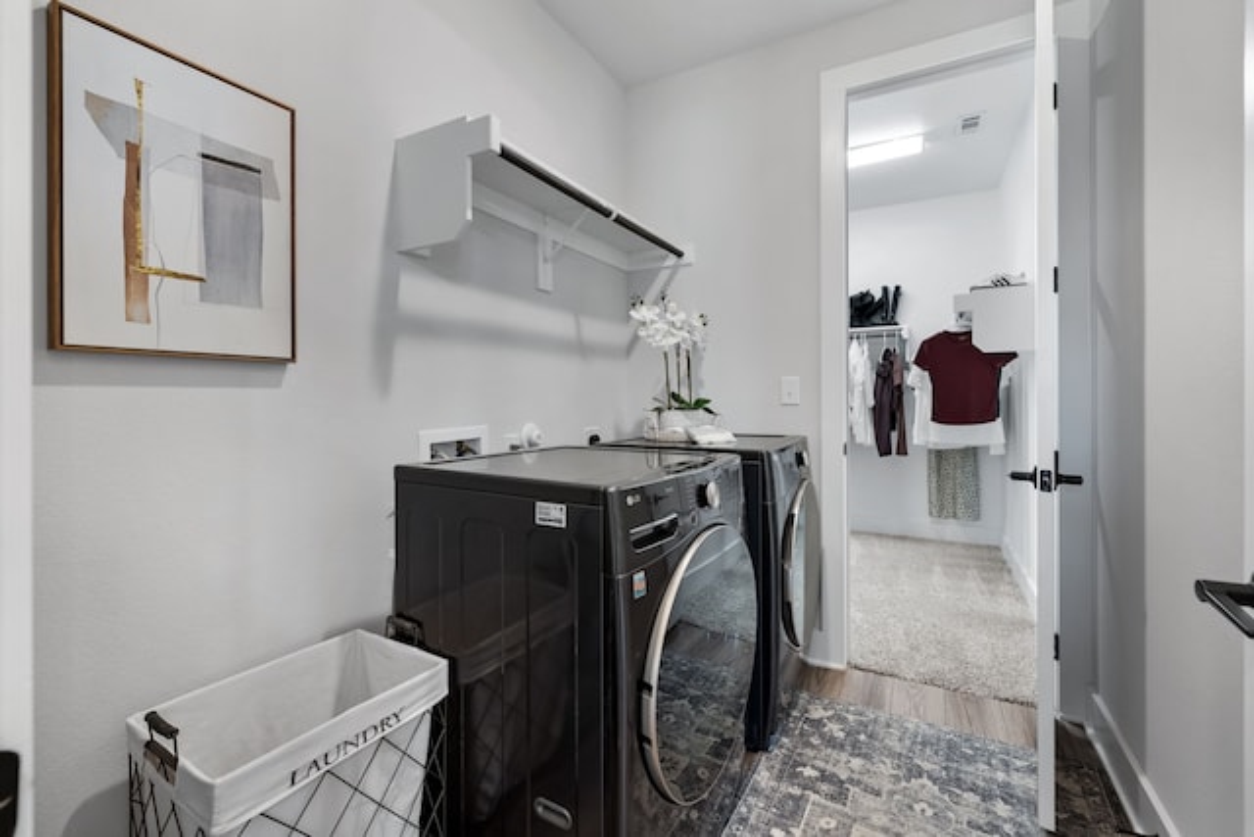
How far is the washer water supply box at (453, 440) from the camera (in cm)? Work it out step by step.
Edge pixels: (418, 445), (487, 441)
Physical size ≈ 20.7 cm
Size in the image = sqrt((487 - 418)^2 + (445 - 441)^2) = 69 px
Focal length ≈ 550 px
Depth = focal length * physical size / size in the image = 550 * 20.7 / 69 = 165.0 cm
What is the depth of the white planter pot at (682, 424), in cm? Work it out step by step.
Edge pixels: (643, 420), (713, 423)
Physical size ≈ 26.7 cm
Size in the image = sqrt((713 - 643)^2 + (423 - 420)^2) = 70 px
Depth = focal length * physical size / size in the image = 550 * 26.7 / 70 = 209.8 cm
